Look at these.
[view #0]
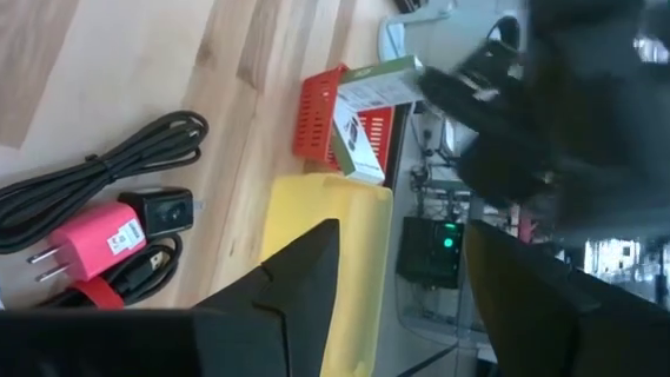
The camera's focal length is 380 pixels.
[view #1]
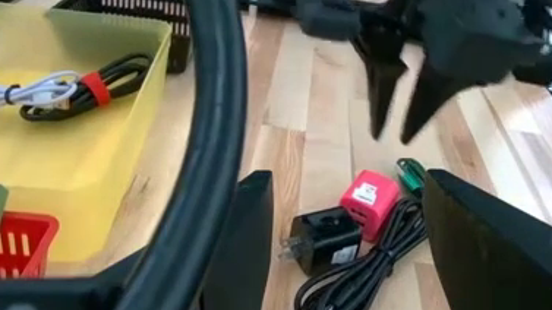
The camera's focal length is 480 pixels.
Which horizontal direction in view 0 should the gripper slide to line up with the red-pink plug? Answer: left
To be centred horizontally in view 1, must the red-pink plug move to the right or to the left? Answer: left
